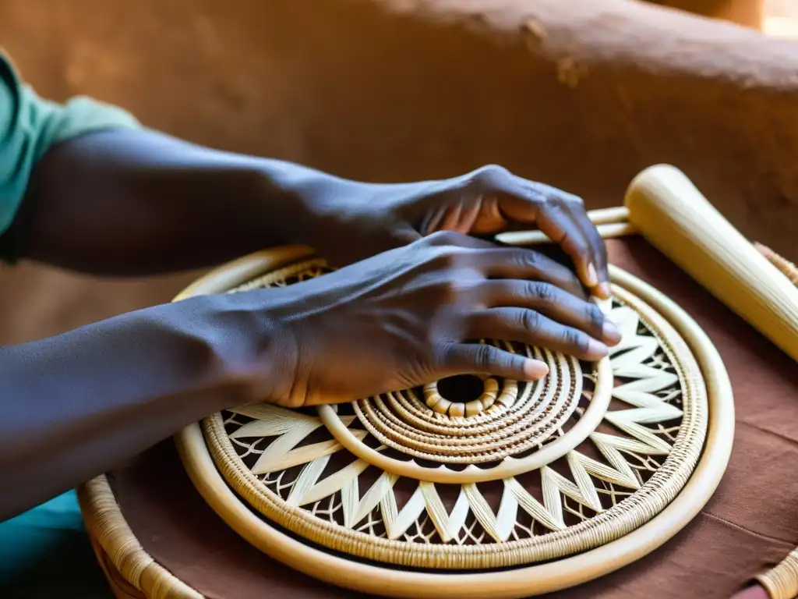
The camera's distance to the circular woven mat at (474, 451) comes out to 55.9 cm.
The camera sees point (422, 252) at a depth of 62.0 cm.
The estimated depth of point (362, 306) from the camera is 59.7 cm.
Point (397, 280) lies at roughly 60.8 cm from the camera.
